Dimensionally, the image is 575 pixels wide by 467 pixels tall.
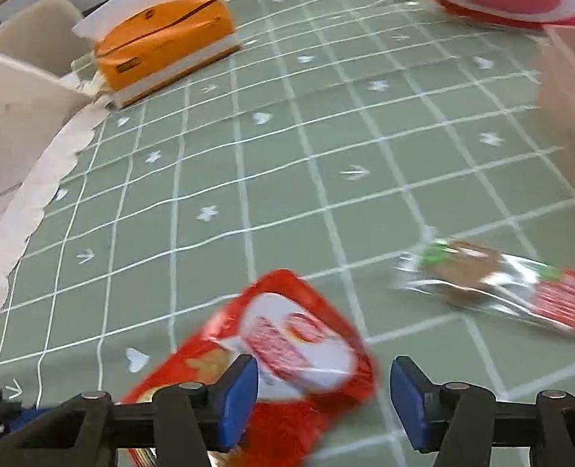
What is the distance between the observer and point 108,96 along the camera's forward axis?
0.48 metres

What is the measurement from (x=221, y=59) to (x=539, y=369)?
1.467ft

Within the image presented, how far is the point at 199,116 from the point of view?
39.8 centimetres

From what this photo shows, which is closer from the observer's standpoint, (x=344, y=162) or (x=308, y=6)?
(x=344, y=162)

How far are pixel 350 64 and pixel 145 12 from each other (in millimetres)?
247

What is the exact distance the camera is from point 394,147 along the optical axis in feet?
0.97

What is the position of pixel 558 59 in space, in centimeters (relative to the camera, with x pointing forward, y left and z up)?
(23.2, -17.2, 11.7)

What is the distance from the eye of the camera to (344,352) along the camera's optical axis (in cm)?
18.5

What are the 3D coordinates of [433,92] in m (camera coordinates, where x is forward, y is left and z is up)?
(0.332, -0.116, 0.116)

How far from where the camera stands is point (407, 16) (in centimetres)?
44.6

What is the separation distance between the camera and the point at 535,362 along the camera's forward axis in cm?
17.0

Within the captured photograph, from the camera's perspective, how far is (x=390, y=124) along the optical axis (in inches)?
12.33

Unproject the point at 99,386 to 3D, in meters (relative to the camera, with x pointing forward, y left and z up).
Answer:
(0.225, 0.108, -0.084)

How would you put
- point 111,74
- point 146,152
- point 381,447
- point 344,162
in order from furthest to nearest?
point 111,74 → point 146,152 → point 344,162 → point 381,447

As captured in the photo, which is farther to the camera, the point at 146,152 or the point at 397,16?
the point at 397,16

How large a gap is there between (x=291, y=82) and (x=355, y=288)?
0.790 feet

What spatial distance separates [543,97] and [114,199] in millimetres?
341

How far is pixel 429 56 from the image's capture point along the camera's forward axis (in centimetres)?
37.4

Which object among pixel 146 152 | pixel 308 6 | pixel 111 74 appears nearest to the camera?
pixel 146 152

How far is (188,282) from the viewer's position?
259mm

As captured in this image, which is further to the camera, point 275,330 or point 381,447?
point 275,330

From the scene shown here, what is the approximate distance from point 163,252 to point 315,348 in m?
0.14

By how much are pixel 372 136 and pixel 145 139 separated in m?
0.21
